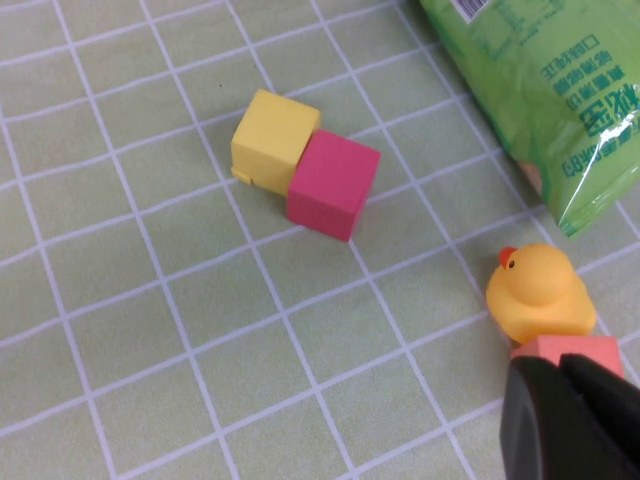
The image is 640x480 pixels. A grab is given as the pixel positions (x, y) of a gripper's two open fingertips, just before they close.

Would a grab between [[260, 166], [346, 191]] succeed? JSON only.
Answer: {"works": false, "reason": "too_narrow"}

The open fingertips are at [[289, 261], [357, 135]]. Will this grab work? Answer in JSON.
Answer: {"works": true}

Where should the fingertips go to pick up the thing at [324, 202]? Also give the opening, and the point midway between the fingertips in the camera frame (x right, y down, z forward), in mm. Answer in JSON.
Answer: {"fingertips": [[273, 229], [332, 130]], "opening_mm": 71, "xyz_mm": [-7, -39, 331]}

